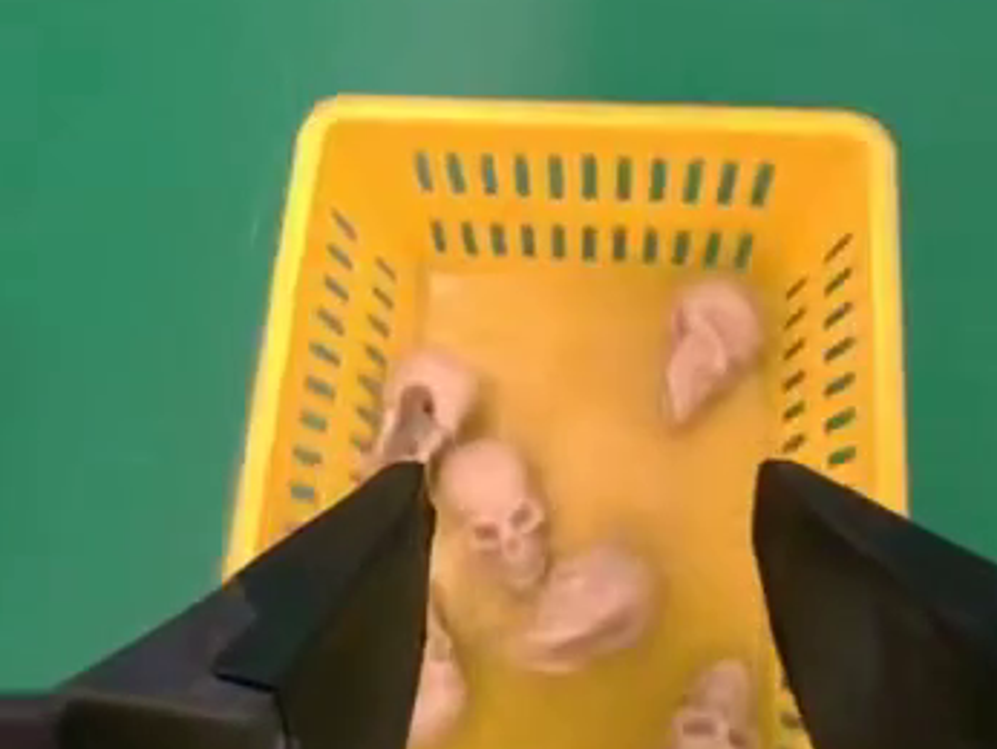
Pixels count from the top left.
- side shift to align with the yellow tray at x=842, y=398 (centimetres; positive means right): +5.1
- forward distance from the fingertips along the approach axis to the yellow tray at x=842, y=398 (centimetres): 6.0
